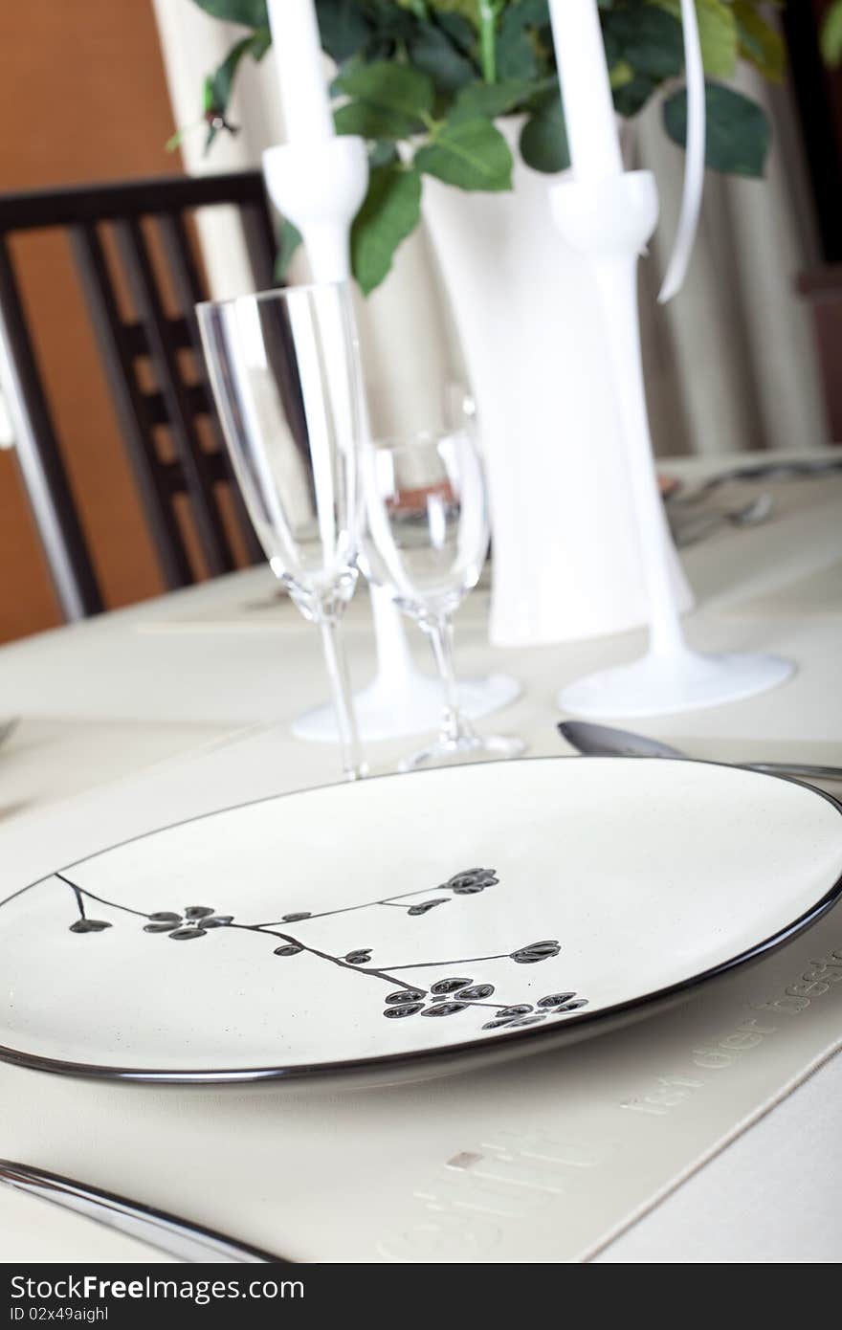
depth reading for the second champagne flute at (297, 450): 0.98 m
estimated 3D distance, the white vase at (541, 416) to the chair backrest slat at (129, 403): 0.64 m
d(the silver cutlery at (716, 519), the second champagne flute at (297, 450)): 0.56 m
direct distance the white candle holder at (327, 246)–pixel (612, 547): 0.21 m
closest between the white vase and the silver cutlery at (716, 519): the white vase
pixel (171, 861) depth estimate: 0.91 m
distance to the chair backrest slat at (129, 403) minus distance to the white candle holder at (327, 246): 0.65 m
distance from camera to pixel (548, 543): 1.22 m
